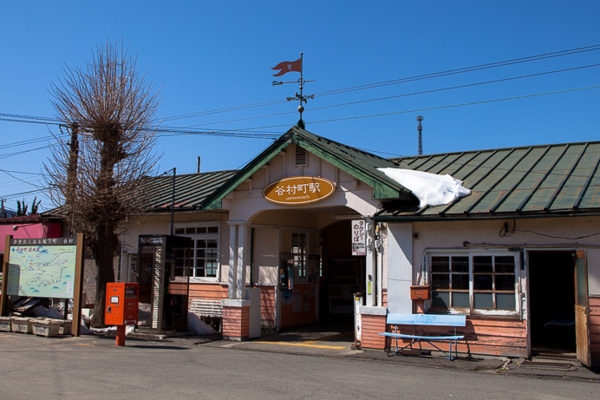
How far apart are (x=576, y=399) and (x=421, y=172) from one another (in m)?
7.36

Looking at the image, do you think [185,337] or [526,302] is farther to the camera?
[185,337]

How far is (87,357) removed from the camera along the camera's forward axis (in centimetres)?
1087

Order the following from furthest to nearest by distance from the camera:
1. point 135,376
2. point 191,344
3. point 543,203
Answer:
point 191,344 → point 543,203 → point 135,376

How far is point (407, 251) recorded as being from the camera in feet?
40.2

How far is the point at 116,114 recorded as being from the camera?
51.9ft

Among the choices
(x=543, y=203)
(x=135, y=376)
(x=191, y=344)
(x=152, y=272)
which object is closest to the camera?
(x=135, y=376)

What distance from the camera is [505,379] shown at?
933cm

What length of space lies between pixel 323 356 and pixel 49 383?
5.66 m

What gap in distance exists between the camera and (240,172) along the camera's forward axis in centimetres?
1412

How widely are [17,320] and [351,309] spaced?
33.8ft

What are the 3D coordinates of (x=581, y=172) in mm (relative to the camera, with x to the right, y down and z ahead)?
(6184, -608, 12412)

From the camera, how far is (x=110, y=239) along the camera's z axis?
15.7 metres

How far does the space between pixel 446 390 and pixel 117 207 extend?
10.5 meters

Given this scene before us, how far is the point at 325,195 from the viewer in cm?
1324

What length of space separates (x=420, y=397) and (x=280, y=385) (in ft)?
6.84

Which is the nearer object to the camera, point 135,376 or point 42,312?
point 135,376

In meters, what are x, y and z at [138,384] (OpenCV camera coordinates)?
(-2.40, 2.75, 8.21)

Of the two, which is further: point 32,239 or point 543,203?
point 32,239

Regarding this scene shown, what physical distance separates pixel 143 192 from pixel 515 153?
10.4m

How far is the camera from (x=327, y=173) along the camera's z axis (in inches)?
530

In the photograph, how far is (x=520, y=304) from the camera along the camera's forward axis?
11115 millimetres

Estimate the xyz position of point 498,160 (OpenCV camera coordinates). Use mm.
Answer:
(5128, -1009, 14573)
